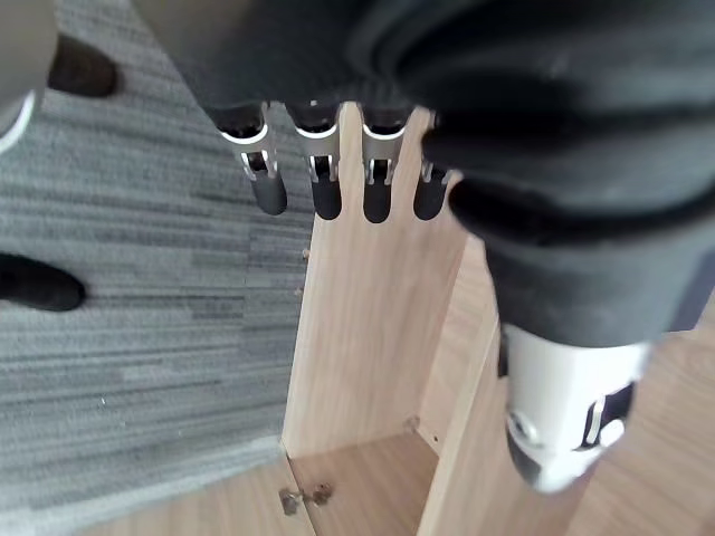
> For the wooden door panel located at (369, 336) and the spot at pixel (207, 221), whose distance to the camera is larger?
The wooden door panel located at (369, 336) is the farther one.
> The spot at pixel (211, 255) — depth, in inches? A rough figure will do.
23 inches or so.
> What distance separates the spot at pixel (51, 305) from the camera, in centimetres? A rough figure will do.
49 centimetres.
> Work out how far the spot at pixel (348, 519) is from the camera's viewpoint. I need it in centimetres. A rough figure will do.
I'd estimate 62 centimetres.
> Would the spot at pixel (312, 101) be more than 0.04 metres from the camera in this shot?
yes
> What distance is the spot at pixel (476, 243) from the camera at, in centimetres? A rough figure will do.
Close to 74 centimetres.
